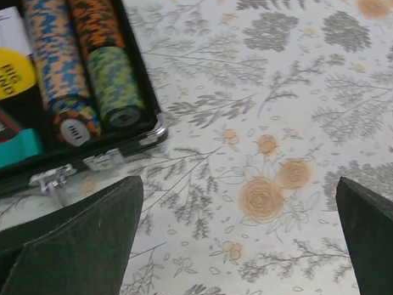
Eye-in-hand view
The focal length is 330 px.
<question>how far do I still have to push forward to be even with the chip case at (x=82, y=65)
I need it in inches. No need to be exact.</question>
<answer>Roughly 7 in</answer>
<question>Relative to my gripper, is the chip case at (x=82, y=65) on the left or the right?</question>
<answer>Left</answer>
